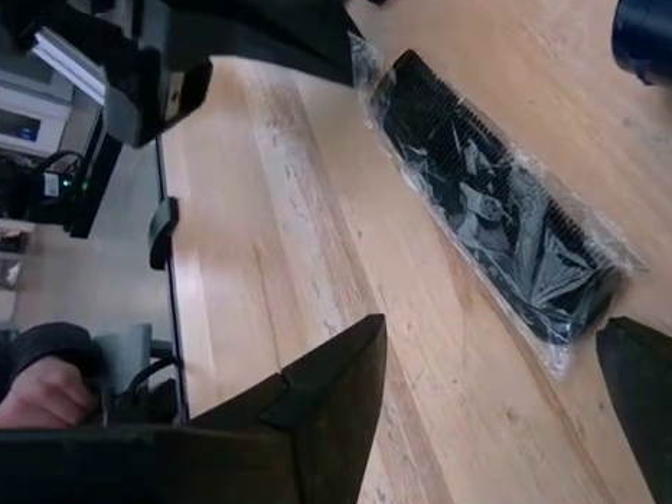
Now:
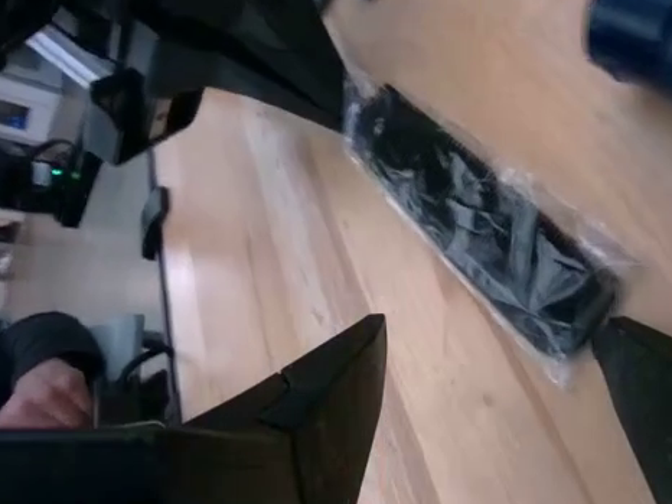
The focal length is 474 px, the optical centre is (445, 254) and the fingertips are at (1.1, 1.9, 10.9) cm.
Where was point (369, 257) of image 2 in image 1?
[383, 265]
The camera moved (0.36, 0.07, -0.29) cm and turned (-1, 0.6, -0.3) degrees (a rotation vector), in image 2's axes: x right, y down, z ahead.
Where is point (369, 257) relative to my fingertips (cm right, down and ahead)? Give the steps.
In image 1: (383, 265)
Lens distortion: small
Without the rotation = (383, 265) rotated by (1, -0.6, 0.3) degrees = (378, 256)
Parallax in x = 378 - 369 = 9 px, too small to triangulate
Depth by eye ≈ 17.5 cm
Right of the camera = (x - centre x) * depth / focal length = (369 - 445) * 17.5 / 474 = -2.8 cm
Down from the camera = (y - centre y) * depth / focal length = (257 - 254) * 17.5 / 474 = 0.1 cm
Offset = (right, down, depth) - fingertips = (-2.8, 0.1, 17.5) - (1.1, 1.9, 10.9) = (-3.9, -1.8, 6.6) cm
Would the fingertips close on that exact spot? no
